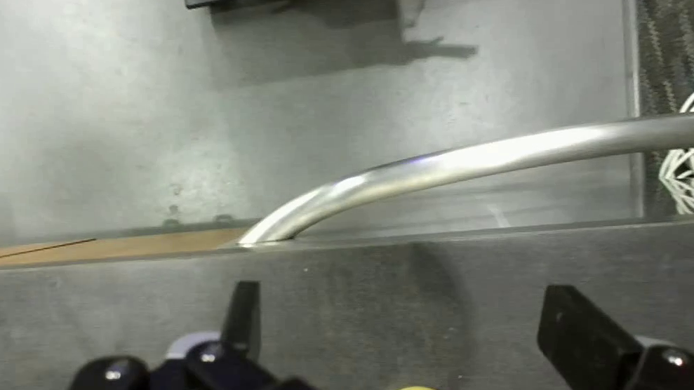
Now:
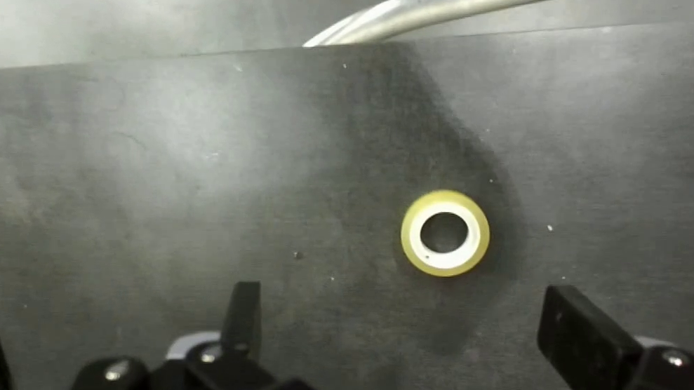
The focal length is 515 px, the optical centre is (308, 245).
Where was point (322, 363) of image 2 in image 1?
out of view
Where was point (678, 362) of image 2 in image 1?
on the gripper
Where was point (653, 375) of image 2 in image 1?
on the gripper
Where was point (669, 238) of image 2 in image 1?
out of view
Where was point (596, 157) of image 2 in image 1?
hidden
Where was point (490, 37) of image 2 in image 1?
[442, 240]
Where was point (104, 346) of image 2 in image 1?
out of view
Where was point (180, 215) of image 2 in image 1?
out of view
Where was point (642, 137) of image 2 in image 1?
hidden
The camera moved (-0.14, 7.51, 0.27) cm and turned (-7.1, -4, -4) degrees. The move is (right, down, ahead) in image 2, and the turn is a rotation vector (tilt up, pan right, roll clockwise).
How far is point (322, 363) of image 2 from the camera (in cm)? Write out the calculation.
Match in image 1: out of view, so can't triangulate
Estimated depth: about 31.9 cm
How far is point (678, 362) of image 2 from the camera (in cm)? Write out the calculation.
Match in image 1: it moves with the camera, so can't triangulate
Estimated depth: about 11.2 cm
